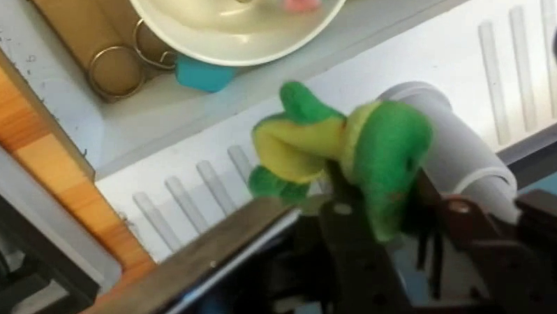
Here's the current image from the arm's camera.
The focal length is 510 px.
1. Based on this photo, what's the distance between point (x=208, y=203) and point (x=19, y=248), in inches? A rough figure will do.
approx 4 in
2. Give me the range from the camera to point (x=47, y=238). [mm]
It's about 247 mm away.
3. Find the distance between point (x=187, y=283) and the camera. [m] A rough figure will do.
Point (x=187, y=283) sits about 0.11 m away.
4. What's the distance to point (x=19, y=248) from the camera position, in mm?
I'd estimate 243 mm.
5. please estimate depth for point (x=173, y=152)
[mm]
Looks like 261 mm.
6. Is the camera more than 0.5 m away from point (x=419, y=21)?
no
